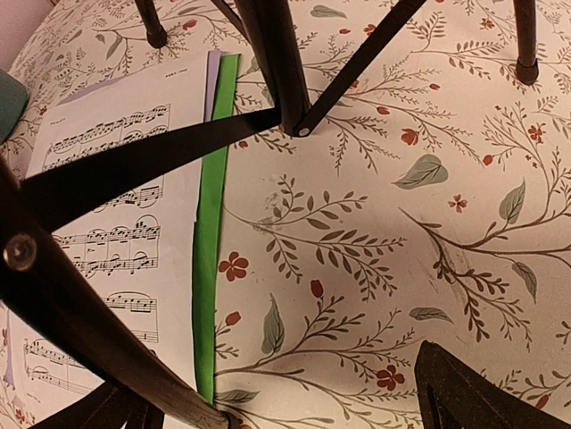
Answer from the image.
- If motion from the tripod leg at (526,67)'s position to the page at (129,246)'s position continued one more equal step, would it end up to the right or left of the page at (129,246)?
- Left.
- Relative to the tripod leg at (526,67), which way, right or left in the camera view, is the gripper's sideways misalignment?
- Left.
